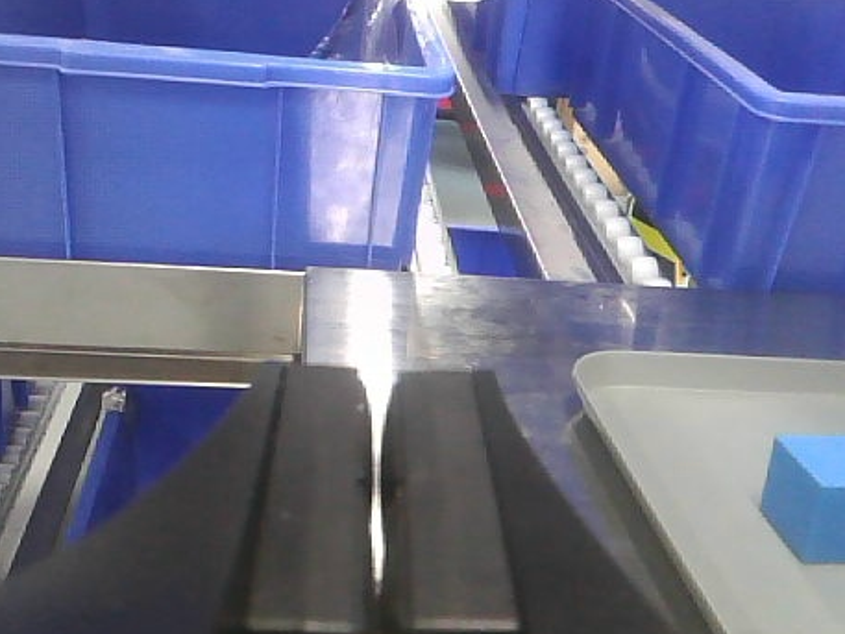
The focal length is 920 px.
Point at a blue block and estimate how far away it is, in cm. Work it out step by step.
Location: (834, 496)
Edge pixels: (832, 563), (836, 438)
Size in pixels = sqrt((836 - 832)^2 + (563 - 438)^2) = 125 px
Real size: about 4.6 cm
Distance from the camera = focal length * real size / size in pixels = 920 * 4.6 / 125 = 33.9 cm
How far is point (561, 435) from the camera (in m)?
0.42
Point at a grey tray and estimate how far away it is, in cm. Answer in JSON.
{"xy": [686, 422], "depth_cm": 43.4}
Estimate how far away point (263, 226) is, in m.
0.60
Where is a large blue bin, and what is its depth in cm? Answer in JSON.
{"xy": [781, 117], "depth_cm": 57.7}
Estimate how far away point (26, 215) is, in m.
0.59
